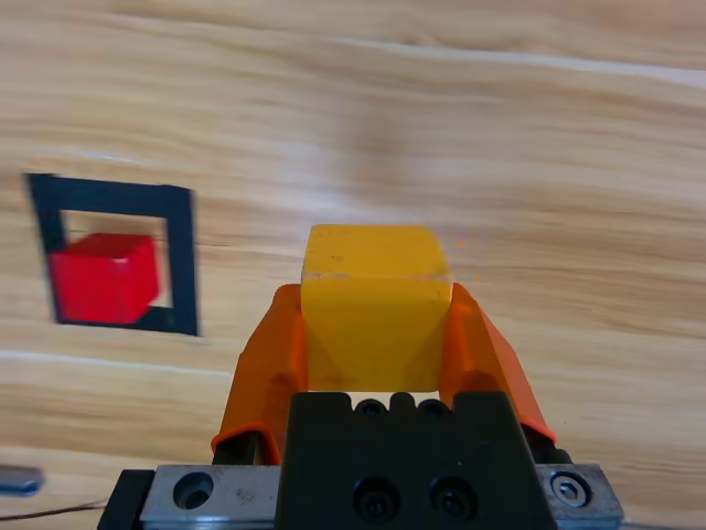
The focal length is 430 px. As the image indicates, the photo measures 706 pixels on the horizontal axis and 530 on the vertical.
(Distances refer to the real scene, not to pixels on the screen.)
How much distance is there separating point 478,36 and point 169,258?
0.219 metres

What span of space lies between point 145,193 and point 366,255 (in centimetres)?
18.6

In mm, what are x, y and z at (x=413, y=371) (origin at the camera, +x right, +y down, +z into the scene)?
(19, 30, 134)

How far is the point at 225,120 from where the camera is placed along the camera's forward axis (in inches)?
9.42

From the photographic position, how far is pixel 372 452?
0.071 m

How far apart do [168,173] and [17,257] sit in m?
0.122

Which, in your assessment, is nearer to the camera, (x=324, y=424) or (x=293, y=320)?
(x=324, y=424)

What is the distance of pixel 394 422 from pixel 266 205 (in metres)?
0.202

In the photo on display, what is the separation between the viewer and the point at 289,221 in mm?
261

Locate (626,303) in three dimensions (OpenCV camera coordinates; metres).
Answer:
(0.175, 0.018, 0.275)

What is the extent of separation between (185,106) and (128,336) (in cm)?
16.1

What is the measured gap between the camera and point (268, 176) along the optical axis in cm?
25.1

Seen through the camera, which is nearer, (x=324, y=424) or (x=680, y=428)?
(x=324, y=424)

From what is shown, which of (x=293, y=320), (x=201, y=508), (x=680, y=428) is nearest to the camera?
(x=201, y=508)

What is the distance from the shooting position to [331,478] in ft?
0.219

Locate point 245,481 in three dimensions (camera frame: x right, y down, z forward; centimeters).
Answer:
(-1.9, 3.7, 7.7)

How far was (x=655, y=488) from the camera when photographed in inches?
13.30

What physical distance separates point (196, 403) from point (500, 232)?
0.802ft

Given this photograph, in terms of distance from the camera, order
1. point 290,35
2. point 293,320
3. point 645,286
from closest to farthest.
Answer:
point 293,320 < point 290,35 < point 645,286

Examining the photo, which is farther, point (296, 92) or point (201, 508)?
point (296, 92)

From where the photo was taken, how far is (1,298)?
289 millimetres

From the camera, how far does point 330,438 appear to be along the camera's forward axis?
0.240ft

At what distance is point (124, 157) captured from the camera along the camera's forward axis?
0.817 ft
